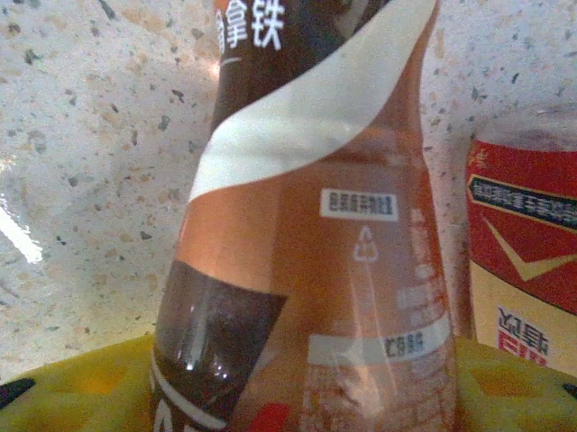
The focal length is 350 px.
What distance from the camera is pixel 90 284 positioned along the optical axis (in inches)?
3.32

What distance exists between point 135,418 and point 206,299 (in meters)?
0.03

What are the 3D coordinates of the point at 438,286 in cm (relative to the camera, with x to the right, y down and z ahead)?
(2.7, 1.3, 6.2)

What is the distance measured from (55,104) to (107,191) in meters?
0.02

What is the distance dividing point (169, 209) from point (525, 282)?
0.09m

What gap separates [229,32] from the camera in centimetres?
6.4

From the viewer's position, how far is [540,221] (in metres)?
0.08

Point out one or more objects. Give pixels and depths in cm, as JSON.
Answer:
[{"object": "red bottle", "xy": [527, 261], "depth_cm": 8.6}, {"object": "brown bottle", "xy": [306, 225], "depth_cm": 5.5}]

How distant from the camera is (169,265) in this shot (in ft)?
0.29

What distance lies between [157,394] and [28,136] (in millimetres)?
59

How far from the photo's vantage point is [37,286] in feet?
0.27

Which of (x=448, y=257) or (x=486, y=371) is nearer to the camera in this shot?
(x=486, y=371)

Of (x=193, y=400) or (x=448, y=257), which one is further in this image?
(x=448, y=257)

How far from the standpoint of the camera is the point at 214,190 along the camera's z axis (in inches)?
2.37

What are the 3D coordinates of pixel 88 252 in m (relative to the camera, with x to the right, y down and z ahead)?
(-0.047, 0.009, 0.082)

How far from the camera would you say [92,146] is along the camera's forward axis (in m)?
0.08

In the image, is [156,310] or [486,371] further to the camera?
[156,310]

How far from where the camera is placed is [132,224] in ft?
0.28
